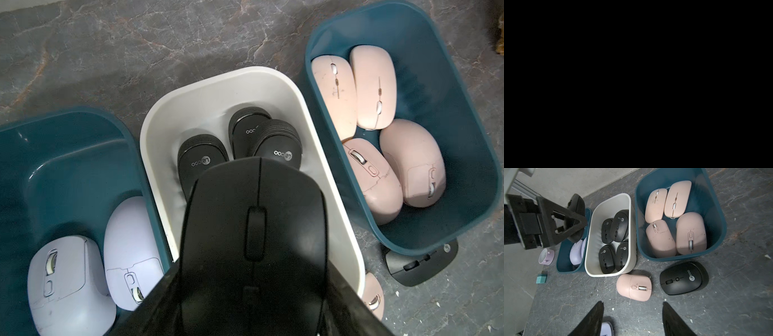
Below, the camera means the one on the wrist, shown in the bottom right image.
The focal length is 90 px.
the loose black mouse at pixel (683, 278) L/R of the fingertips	Right
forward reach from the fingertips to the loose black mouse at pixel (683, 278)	9 centimeters
